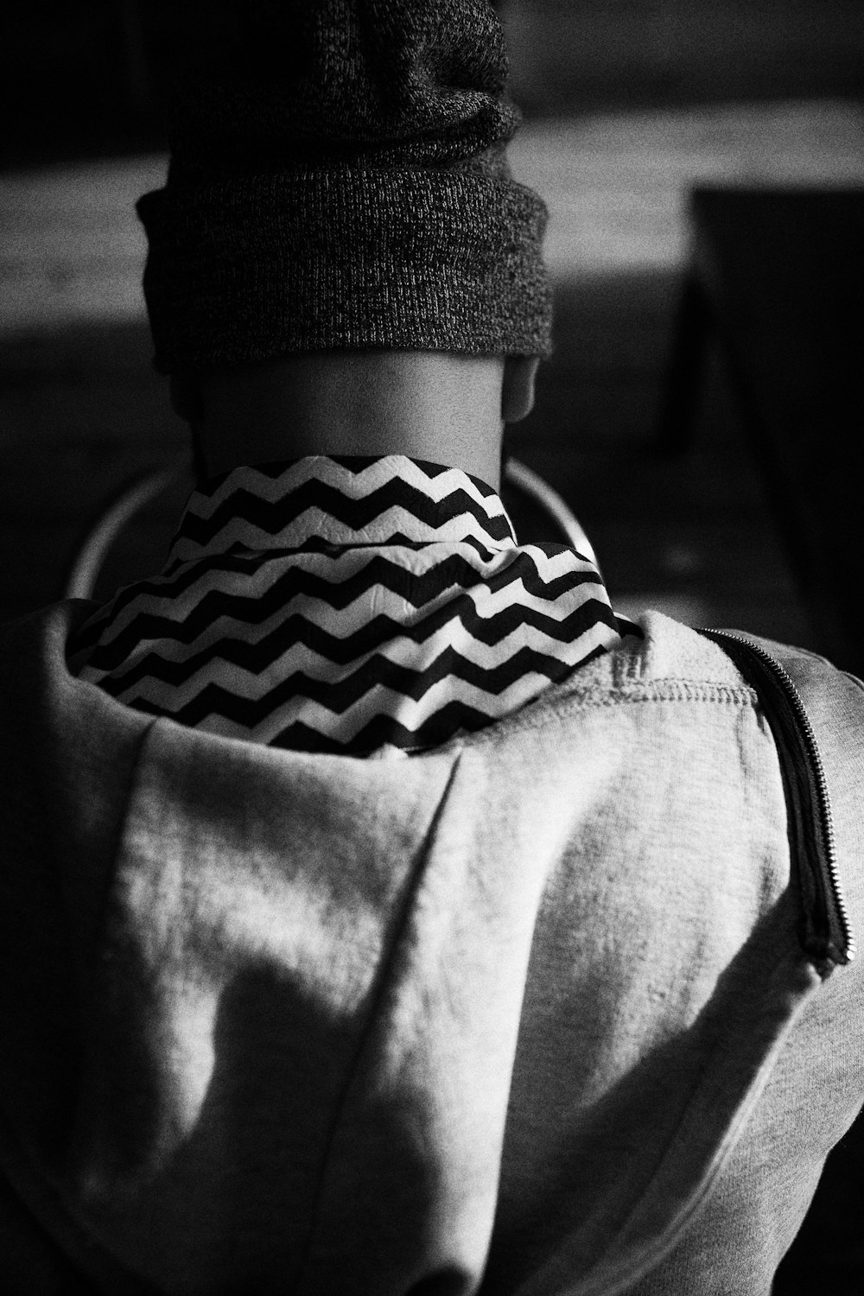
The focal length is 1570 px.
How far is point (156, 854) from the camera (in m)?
0.605
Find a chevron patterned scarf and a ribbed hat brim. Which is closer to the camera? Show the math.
Chevron patterned scarf: at (346, 611), depth ≈ 65.6 cm
Ribbed hat brim: at (344, 264), depth ≈ 72.6 cm
Comparison: 65.6 < 72.6
Closer: chevron patterned scarf
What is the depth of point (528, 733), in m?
0.629
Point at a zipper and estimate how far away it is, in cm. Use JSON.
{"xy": [799, 801], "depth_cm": 65.0}
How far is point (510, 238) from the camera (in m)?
0.774
